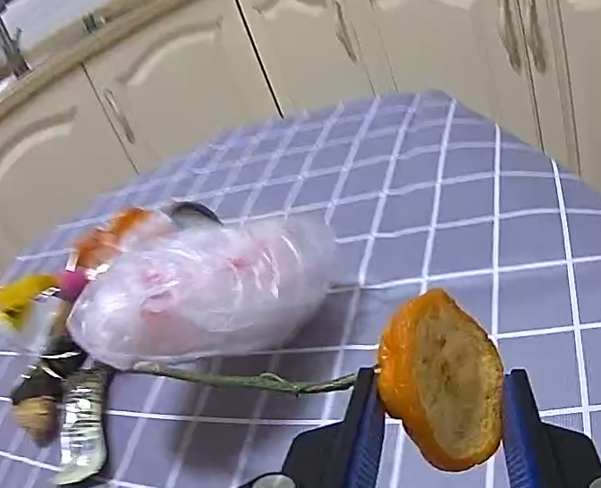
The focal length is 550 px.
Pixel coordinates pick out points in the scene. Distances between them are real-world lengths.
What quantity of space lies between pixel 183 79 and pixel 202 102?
0.08 m

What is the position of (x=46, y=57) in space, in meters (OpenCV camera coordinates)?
(-0.813, -0.552, 1.507)

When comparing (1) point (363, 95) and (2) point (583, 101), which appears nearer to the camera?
(2) point (583, 101)

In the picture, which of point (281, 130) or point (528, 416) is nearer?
point (528, 416)

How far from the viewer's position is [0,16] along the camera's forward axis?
137.2 centimetres

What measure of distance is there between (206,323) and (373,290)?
9.2 cm

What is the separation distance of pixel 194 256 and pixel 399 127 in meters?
0.23

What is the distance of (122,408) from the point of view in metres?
0.27

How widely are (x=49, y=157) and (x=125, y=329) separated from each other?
1150 mm

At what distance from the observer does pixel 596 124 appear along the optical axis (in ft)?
2.58

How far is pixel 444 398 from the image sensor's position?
0.11 meters

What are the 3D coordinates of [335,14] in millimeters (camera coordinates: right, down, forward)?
(57, -487, 1109)

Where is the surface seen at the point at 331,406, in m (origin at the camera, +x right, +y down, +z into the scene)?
(0.011, 0.066, 0.221)

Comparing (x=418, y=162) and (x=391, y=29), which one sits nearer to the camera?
(x=418, y=162)

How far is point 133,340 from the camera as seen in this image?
0.20 metres

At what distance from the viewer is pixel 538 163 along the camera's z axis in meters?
0.30

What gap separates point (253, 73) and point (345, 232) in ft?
4.06

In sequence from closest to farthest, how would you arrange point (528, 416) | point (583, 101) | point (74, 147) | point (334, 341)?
1. point (528, 416)
2. point (334, 341)
3. point (583, 101)
4. point (74, 147)

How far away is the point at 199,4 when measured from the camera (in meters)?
1.31

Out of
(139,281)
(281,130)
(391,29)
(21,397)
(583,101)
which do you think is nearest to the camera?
(139,281)

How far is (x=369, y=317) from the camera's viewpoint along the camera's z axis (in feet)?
0.83

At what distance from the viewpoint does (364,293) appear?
0.27m

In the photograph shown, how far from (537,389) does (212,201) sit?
0.948 feet
